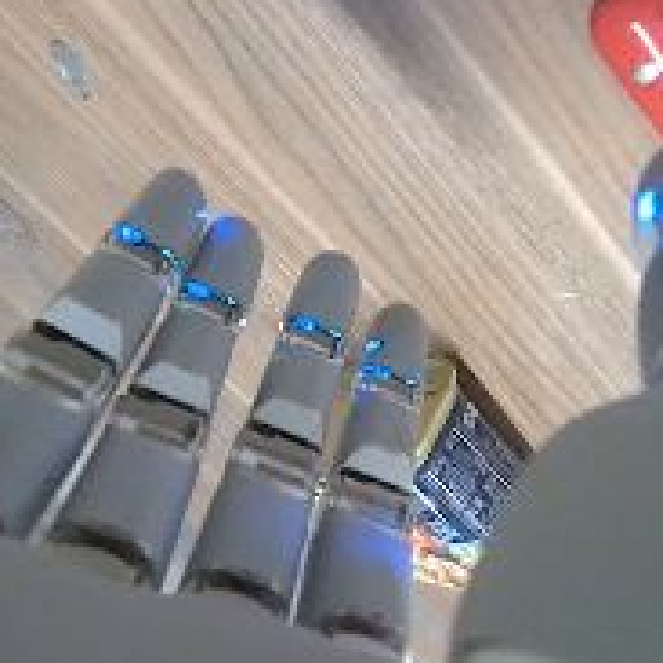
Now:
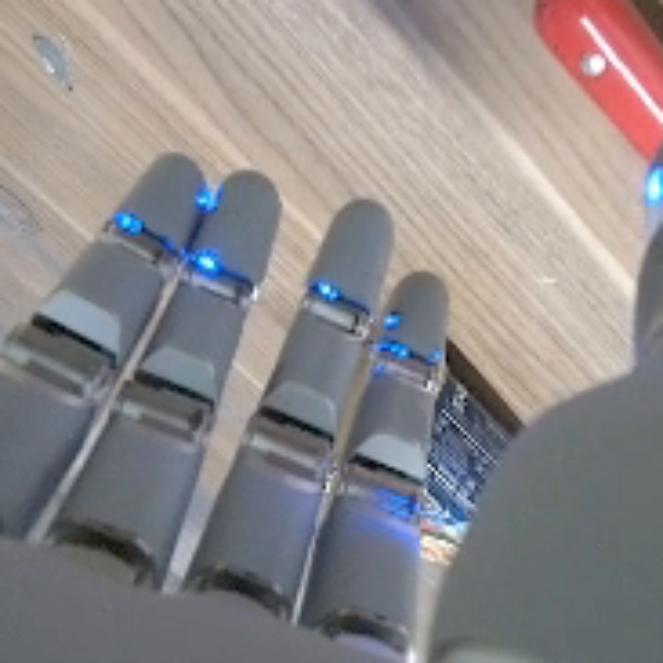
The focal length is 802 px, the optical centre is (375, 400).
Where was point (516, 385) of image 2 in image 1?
[525, 404]
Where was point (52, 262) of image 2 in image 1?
[44, 277]
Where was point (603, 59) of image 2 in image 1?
[655, 69]
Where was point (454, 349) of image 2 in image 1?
[464, 367]
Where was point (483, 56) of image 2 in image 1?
[523, 69]
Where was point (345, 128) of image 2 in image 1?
[373, 140]
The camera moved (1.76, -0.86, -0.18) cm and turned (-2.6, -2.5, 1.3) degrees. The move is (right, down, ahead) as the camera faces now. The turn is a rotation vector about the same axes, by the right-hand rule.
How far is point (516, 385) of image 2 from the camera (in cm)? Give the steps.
In image 1: (525, 404)
Lens distortion: small
Without the rotation = (525, 404) rotated by (2.6, 2.5, -1.3) degrees = (561, 364)
Shift in x = 561 - 516 = 45 px
Pixels from centre = 561 - 375 = 186 px
Depth = (focal length * move right - pixels from centre * move ahead) / shift = (802 * 1.76 - 186 * (-0.18)) / 45 = (1411.52 - (-33.48)) / 45 = 1445 / 45 = 32.1 cm
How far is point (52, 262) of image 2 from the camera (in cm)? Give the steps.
In image 1: (44, 277)
Lens distortion: small, but non-square pixels can throw off triangulation
Depth: about 49.9 cm
